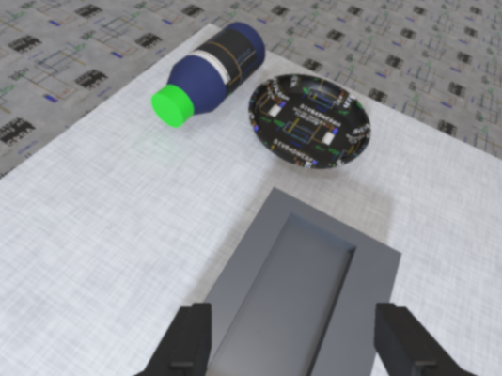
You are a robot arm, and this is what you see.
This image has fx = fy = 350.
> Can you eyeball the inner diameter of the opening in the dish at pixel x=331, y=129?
0.100 meters.
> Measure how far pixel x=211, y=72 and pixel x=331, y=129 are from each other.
0.115 meters.
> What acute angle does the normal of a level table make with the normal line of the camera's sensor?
34°.
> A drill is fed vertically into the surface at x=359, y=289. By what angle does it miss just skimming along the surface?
90°.
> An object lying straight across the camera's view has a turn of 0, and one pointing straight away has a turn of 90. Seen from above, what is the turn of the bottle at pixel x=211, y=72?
59°.
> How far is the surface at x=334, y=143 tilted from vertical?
90°.
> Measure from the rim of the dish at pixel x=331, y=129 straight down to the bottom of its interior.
0.014 meters.
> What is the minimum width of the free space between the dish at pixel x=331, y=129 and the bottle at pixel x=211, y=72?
0.013 meters.
